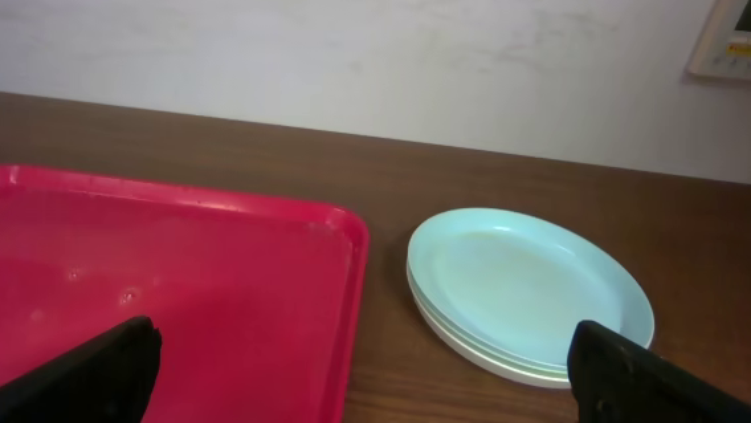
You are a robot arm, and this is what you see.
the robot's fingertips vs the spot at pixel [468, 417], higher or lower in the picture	Higher
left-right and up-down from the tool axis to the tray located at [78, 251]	Left: 23.9cm / down: 13.0cm
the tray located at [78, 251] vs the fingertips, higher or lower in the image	Higher
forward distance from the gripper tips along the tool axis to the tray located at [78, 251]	22.8cm
